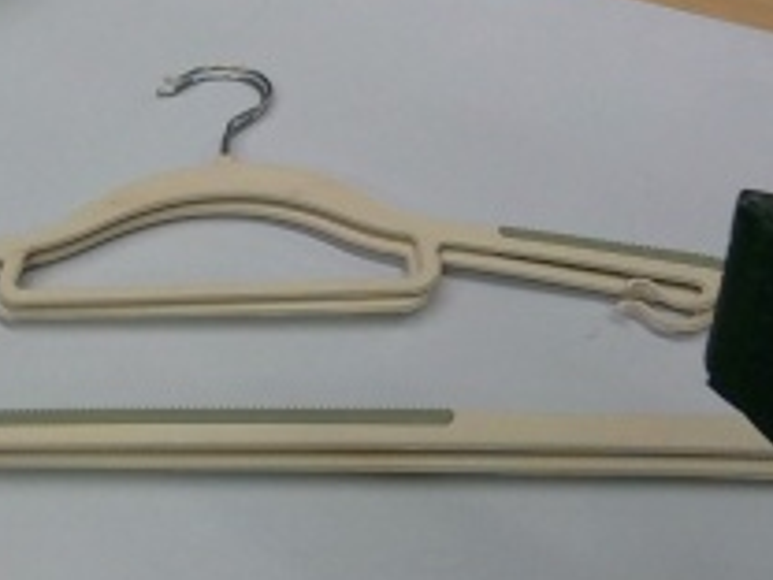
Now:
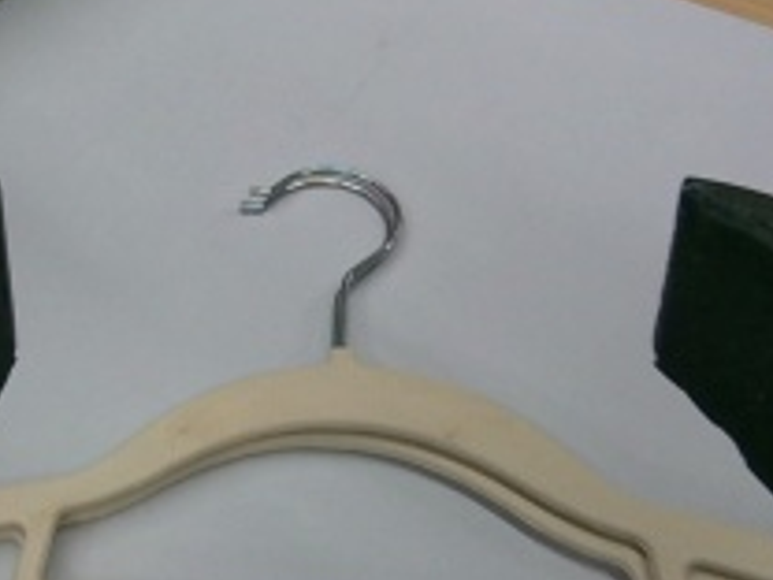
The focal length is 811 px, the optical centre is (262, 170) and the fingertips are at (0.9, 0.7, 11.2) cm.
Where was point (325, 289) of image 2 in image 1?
[217, 134]
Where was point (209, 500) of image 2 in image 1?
[133, 245]
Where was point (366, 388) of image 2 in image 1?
[240, 173]
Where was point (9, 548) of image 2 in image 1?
out of view
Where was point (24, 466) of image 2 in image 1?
[0, 238]
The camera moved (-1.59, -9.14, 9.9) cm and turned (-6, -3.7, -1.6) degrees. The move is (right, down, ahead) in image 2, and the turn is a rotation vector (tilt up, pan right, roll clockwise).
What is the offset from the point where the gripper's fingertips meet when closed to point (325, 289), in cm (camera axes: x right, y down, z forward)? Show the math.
Match in image 1: (217, 134)
Lens distortion: small
With the camera's turn undone = (217, 134) rotated by (6, 3.7, 1.6) degrees = (271, 48)
Parallax in y = 48 - 289 = -241 px
Pixels from centre = 48 - 170 = -122 px
Depth = (focal length * move down - pixels from centre * move ahead) / parallax = (811 * (-9.14) - (-122) * 9.9) / (-241) = (-7412.54 - (-1207.8)) / (-241) = -6204.74 / (-241) = 25.7 cm
Right of the camera = (x - centre x) * depth / focal length = (325 - 262) * 25.7 / 811 = 2.0 cm
Down from the camera = (y - centre y) * depth / focal length = (289 - 170) * 25.7 / 811 = 3.8 cm
From the fingertips = (right, down, depth) - fingertips = (2.0, 3.8, 25.7) - (0.9, 0.7, 11.2) = (1.1, 3.1, 14.5) cm
Is that point where the fingertips would close? no
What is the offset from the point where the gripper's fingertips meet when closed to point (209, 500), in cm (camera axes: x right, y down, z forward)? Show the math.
Match in image 1: (133, 245)
Lens distortion: small
With the camera's turn undone = (133, 245) rotated by (6, 3.7, 1.6) degrees = (186, 157)
Parallax in y = 157 - 500 = -343 px
Pixels from centre = 157 - 170 = -13 px
Depth = (focal length * move down - pixels from centre * move ahead) / parallax = (811 * (-9.14) - (-13) * 9.9) / (-343) = (-7412.54 - (-128.7)) / (-343) = -7283.84 / (-343) = 21.2 cm
Right of the camera = (x - centre x) * depth / focal length = (209 - 262) * 21.2 / 811 = -1.4 cm
Down from the camera = (y - centre y) * depth / focal length = (500 - 170) * 21.2 / 811 = 8.6 cm
From the fingertips = (right, down, depth) - fingertips = (-1.4, 8.6, 21.2) - (0.9, 0.7, 11.2) = (-2.3, 7.9, 10.0) cm
Is that point where the fingertips would close? no
